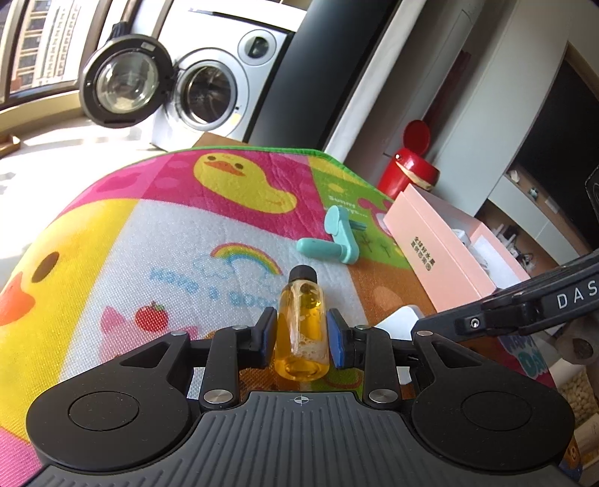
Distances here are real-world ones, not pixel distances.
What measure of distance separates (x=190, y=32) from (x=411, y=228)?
145.6cm

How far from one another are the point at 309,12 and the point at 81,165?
4.201 ft

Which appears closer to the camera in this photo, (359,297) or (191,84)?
(359,297)

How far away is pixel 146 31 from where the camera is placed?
3.589 feet

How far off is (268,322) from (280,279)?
0.081 meters

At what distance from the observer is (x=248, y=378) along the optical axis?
12.9 centimetres

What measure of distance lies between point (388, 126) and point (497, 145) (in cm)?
75.6

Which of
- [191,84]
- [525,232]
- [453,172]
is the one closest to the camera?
[191,84]

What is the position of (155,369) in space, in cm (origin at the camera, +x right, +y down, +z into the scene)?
(-4.0, 3.4, 6.5)

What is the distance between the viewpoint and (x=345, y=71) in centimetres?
102.3

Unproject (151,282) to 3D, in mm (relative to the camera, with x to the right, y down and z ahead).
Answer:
(-89, 21, 151)

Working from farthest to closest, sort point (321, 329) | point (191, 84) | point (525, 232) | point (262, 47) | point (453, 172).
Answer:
point (525, 232)
point (453, 172)
point (191, 84)
point (262, 47)
point (321, 329)

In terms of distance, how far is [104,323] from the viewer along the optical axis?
0.118 meters

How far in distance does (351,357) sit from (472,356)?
4.8cm

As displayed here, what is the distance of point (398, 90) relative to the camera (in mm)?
1201

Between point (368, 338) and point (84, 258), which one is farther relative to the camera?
point (84, 258)

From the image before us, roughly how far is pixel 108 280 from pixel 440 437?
0.173 meters

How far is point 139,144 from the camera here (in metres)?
1.374

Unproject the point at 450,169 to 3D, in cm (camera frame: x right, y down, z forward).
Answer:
(92.5, -47.7, 150.6)

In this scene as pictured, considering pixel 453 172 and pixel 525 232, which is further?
pixel 525 232

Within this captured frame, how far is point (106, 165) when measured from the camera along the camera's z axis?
1.107 meters

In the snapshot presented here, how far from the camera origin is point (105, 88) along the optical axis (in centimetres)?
95.8

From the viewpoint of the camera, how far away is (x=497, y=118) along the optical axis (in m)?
1.248
